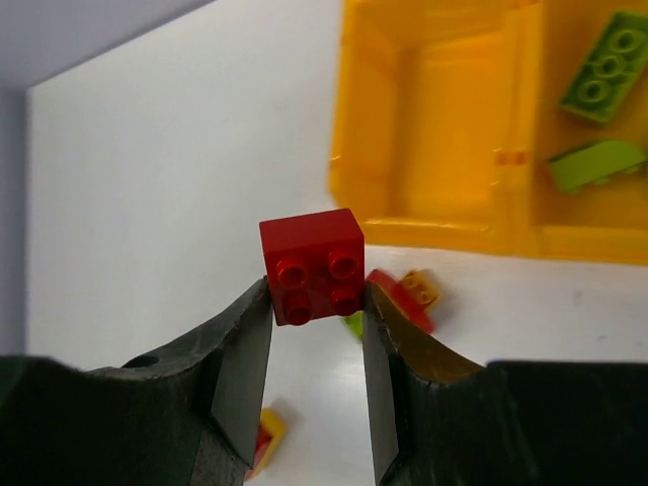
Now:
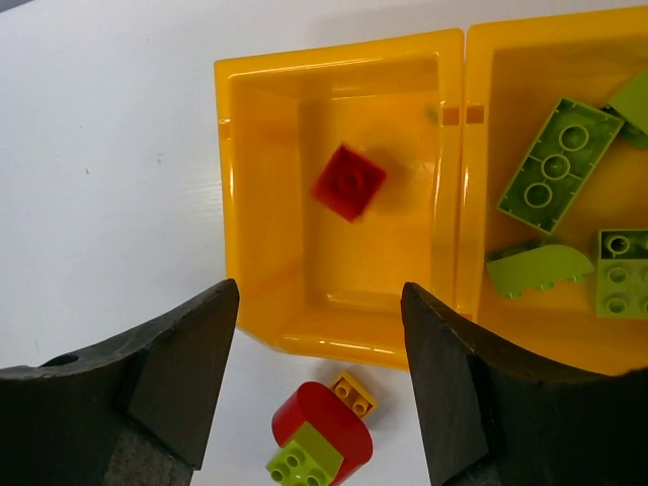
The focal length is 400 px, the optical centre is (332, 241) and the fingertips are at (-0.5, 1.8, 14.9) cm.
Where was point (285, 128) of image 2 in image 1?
[386, 64]
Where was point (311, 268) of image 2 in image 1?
[394, 184]
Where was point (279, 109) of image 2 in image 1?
[385, 47]
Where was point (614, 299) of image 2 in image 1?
out of view
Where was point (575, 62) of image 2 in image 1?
out of view
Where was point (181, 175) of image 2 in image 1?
[298, 118]
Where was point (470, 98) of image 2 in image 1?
out of view
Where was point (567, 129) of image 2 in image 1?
[620, 35]
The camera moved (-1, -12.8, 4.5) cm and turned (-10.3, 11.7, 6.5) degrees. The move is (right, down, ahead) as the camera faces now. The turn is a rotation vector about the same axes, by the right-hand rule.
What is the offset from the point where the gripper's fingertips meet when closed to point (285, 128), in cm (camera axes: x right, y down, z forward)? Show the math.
Match in image 1: (386, 64)
Lens distortion: small
Corrected for the turn = (386, 64) rotated by (10.3, -11.7, -6.5) degrees = (278, -31)
Shift in y = -31 - 128 = -159 px
Pixels from centre = -31 - 241 = -272 px
Depth = (focal length × move down - pixels from centre × move ahead) / shift = (400 × (-12.8) - (-272) × 4.5) / (-159) = (-5120 - (-1224)) / (-159) = -3896 / (-159) = 24.5 cm
Right of the camera = (x - centre x) × depth / focal length = (285 - 332) × 24.5 / 400 = -2.9 cm
Down from the camera = (y - centre y) × depth / focal length = (128 - 241) × 24.5 / 400 = -6.9 cm
Offset = (right, down, depth) - fingertips = (-2.9, -6.9, 24.5) - (-0.5, 1.8, 14.9) = (-2.4, -8.7, 9.6) cm
Would the fingertips close on that exact spot? no
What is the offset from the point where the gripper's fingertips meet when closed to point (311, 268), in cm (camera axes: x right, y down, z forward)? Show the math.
Match in image 1: (394, 184)
Lens distortion: small
Corrected for the turn = (394, 184) rotated by (10.3, -11.7, -6.5) degrees = (301, 106)
Shift in y = 106 - 268 = -162 px
Pixels from centre = 106 - 241 = -135 px
Depth = (focal length × move down - pixels from centre × move ahead) / shift = (400 × (-12.8) - (-135) × 4.5) / (-162) = (-5120 - (-607.5)) / (-162) = -4512.5 / (-162) = 27.9 cm
Right of the camera = (x - centre x) × depth / focal length = (311 - 332) × 27.9 / 400 = -1.5 cm
Down from the camera = (y - centre y) × depth / focal length = (268 - 241) × 27.9 / 400 = 1.9 cm
Offset = (right, down, depth) - fingertips = (-1.5, 1.9, 27.9) - (-0.5, 1.8, 14.9) = (-1.0, 0.1, 13.0) cm
Would the fingertips close on that exact spot? no
